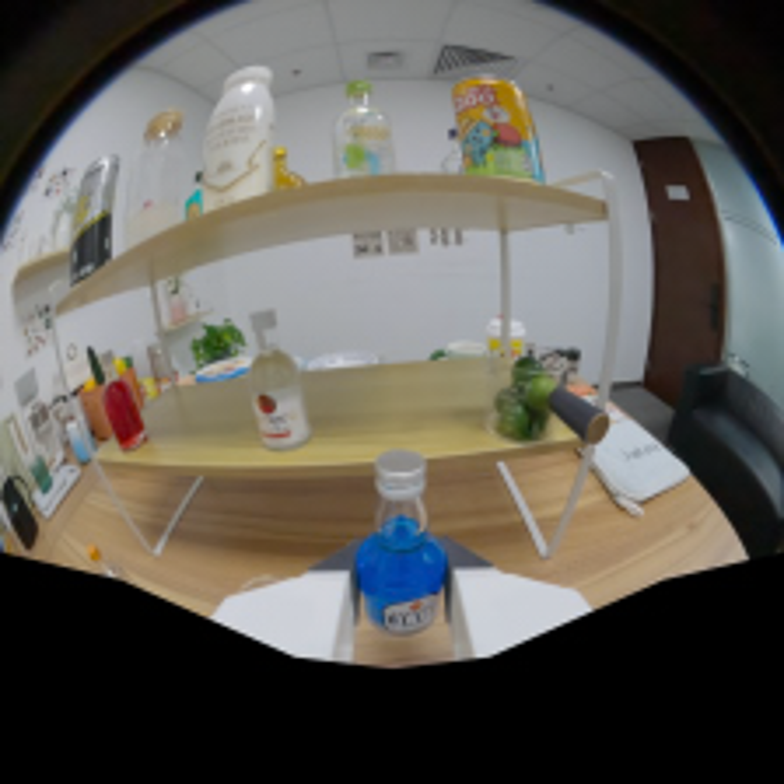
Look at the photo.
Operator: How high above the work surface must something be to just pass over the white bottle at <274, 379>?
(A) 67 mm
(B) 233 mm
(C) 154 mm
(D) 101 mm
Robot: (B) 233 mm
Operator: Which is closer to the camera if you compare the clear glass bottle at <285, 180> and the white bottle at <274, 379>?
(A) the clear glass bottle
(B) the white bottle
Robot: (B) the white bottle
